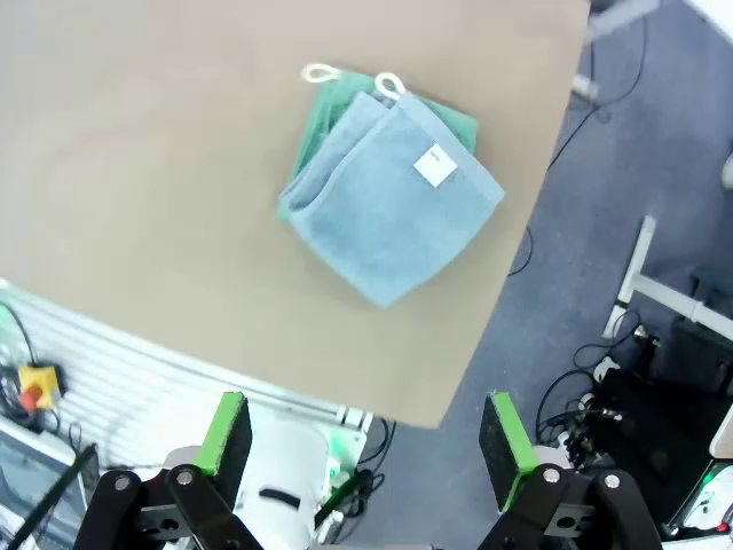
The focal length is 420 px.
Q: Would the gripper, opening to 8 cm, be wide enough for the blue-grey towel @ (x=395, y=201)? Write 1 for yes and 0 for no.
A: 0
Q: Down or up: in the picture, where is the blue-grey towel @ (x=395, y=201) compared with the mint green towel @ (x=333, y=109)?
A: Down.
